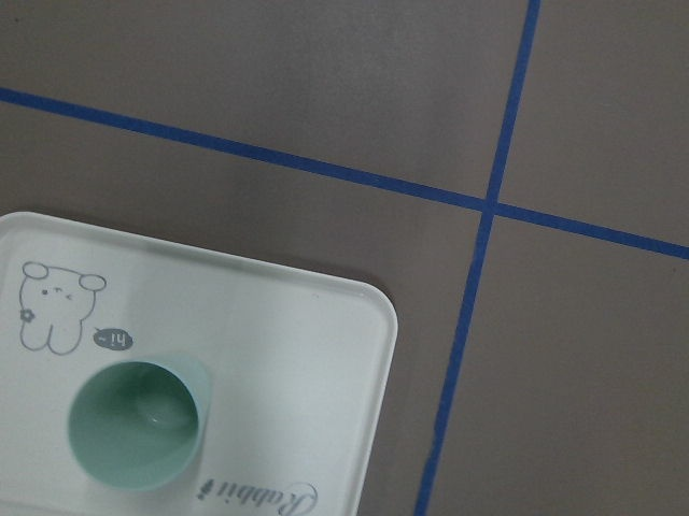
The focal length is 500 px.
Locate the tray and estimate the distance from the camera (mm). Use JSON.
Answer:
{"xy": [303, 356], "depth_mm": 376}

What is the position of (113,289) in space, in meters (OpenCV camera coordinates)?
(-0.170, 0.025, 0.366)

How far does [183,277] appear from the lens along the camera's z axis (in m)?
0.370

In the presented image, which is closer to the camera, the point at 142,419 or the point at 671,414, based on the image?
the point at 142,419

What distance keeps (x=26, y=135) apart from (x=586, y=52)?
43.7 cm

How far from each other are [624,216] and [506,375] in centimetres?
16.1

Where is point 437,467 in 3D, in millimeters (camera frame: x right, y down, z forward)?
(72, 164, 386)

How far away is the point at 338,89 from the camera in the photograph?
1.259 ft

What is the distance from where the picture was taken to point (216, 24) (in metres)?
0.377

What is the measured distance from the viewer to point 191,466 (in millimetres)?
368

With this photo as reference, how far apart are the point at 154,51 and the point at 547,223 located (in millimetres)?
331

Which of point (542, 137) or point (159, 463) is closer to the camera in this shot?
point (159, 463)

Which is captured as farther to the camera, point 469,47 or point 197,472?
point 469,47

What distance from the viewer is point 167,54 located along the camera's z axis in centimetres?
37.4

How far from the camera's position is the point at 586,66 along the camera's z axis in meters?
0.399

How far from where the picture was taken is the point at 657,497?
0.400 meters

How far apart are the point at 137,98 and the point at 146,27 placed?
54 mm

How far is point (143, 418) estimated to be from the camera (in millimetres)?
364
